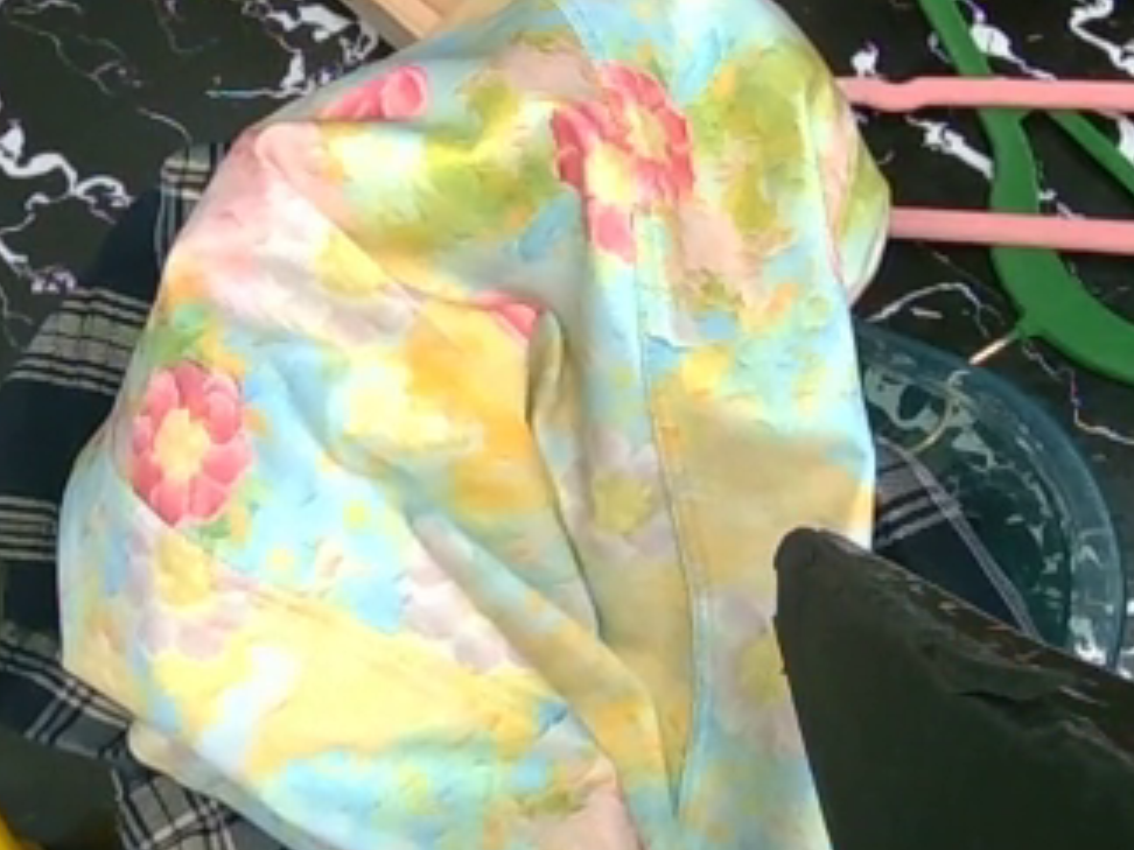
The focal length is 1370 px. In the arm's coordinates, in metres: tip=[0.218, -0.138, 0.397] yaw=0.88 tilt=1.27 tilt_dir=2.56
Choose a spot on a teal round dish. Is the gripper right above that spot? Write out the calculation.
Teal round dish: pixel (1002, 456)
Where the gripper would land: (709, 803)
Error right in the picture ≈ 0.102 m
Error up in the picture ≈ 0.117 m
Picture right, in the arm's axes = (cos(yaw), sin(yaw)) = (cos(0.88), sin(0.88)) = (0.637, 0.771)
Picture up, in the arm's axes = (-sin(yaw), cos(yaw)) = (-0.771, 0.637)
Move = error right × picture right + error up × picture up = 0.102 × (0.637, 0.771) + 0.117 × (-0.771, 0.637) = (-0.025, 0.153) m
New position = tip + move = (0.218, -0.138) + (-0.025, 0.153) = (0.193, 0.015) m
Distance to move = √((-0.025)² + 0.153²) = 0.155 m
Lined up (within 0.02 m)? 0.155 ≥ 0.02, so no
